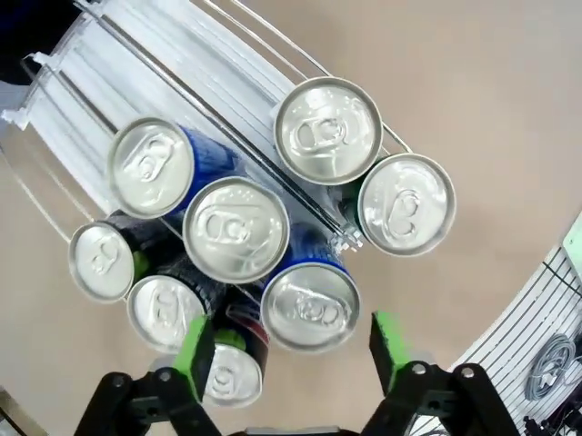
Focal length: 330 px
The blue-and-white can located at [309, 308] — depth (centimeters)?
16.2 centimetres
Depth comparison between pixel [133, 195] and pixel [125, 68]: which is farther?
pixel [125, 68]
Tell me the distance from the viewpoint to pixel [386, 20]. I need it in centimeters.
26.8 centimetres
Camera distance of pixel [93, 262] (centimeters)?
18.0 centimetres
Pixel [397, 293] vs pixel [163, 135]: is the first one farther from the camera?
yes
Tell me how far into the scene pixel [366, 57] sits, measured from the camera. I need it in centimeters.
27.4 centimetres
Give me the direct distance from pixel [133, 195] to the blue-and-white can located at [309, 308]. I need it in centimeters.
10.8 centimetres
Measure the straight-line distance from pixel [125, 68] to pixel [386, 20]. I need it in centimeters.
25.9 centimetres
